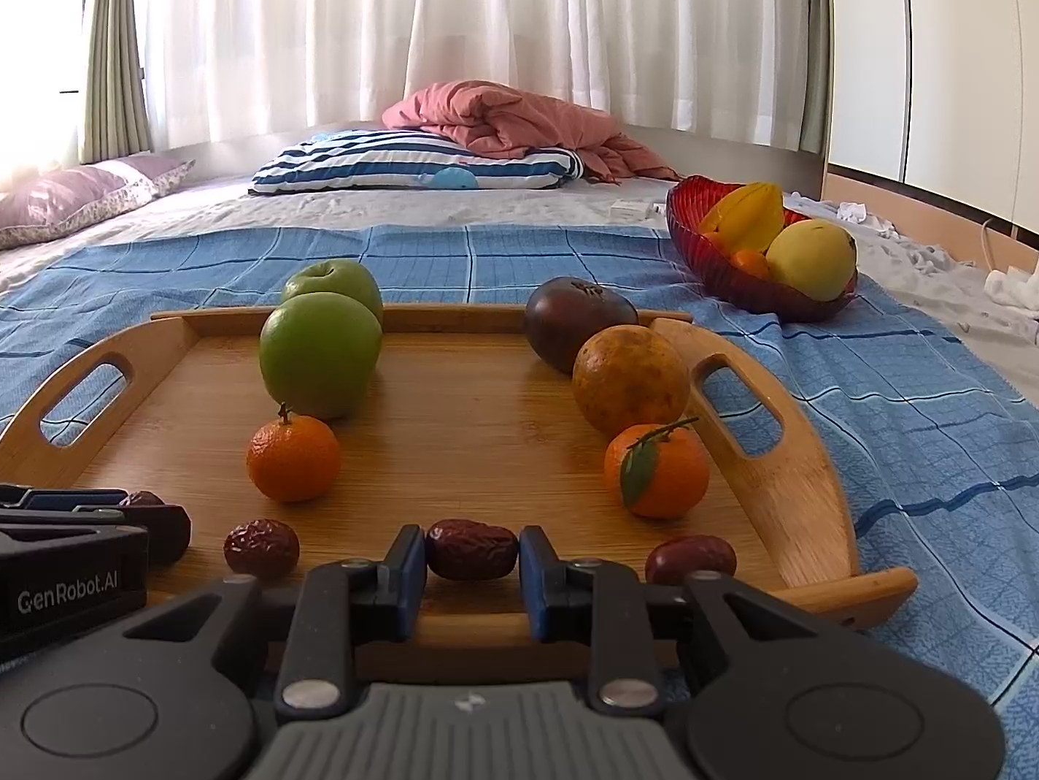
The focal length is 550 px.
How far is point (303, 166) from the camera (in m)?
1.058
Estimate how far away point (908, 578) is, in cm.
13.6
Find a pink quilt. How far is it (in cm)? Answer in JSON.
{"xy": [516, 117], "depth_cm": 102.1}
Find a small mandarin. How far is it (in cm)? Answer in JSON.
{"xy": [293, 457], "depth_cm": 19.3}
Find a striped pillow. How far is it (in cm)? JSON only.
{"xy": [406, 161], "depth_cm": 103.5}
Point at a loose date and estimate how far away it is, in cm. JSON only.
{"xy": [262, 548], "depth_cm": 16.1}
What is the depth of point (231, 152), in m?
1.495
